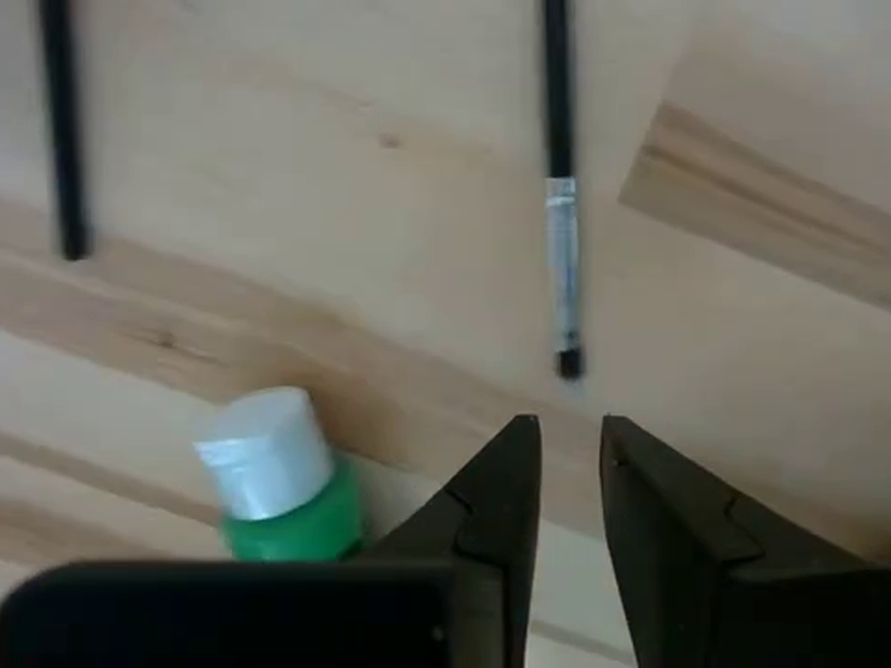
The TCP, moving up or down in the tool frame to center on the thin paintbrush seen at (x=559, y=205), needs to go 36 mm up.
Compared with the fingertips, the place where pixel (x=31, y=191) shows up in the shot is higher.
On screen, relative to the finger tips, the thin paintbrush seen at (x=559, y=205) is higher.
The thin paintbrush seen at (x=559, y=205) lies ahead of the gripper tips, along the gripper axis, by 43 mm.
